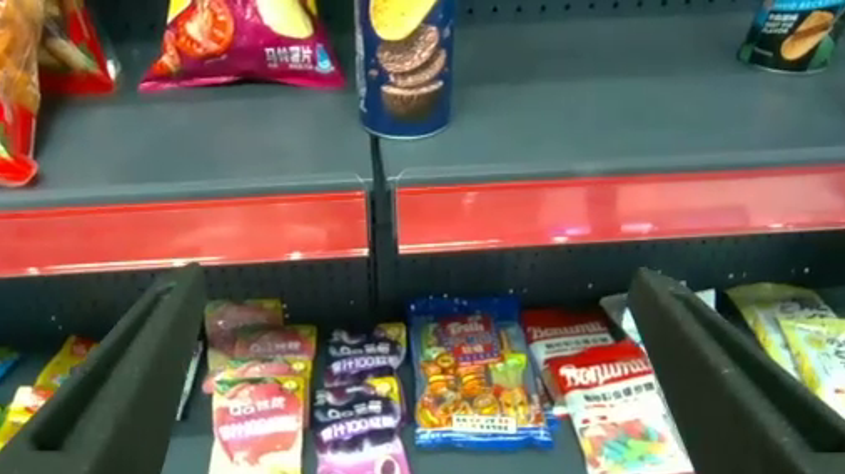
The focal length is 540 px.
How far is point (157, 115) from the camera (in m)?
0.41
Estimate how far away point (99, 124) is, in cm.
40.1
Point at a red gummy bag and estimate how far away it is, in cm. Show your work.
Location: (234, 40)
Edges: (162, 45), (327, 42)
Apparent span = √((327 - 162)² + (45 - 42)²) = 165 px
Physical span ≈ 13.2 cm
Distance = focal length × physical span / apparent span = 540 × 13.2 / 165 = 43.2 cm
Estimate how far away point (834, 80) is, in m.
0.43
